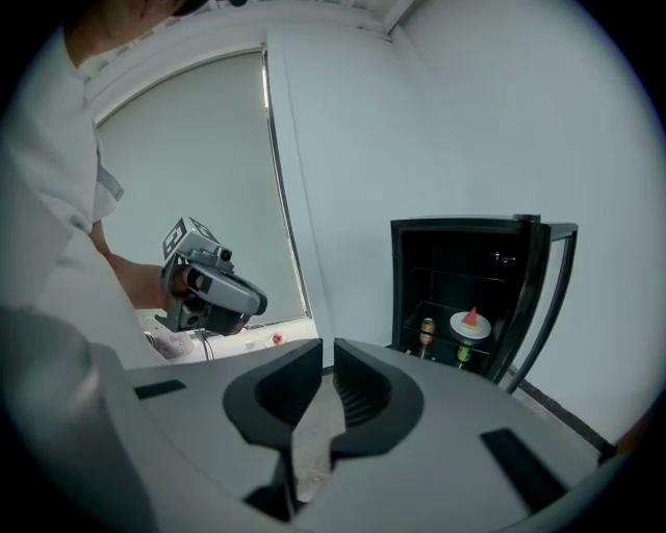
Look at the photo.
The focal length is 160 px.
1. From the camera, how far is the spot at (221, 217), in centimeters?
Close to 81.2 centimeters.
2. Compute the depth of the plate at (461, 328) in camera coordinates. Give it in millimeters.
I'd say 451 millimeters.
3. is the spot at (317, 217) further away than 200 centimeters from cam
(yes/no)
No
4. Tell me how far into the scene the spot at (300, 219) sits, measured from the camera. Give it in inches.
29.9 inches or so.
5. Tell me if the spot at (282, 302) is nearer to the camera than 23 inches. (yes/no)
No
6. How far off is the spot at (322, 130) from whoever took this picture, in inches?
It's roughly 26.4 inches from the lens.
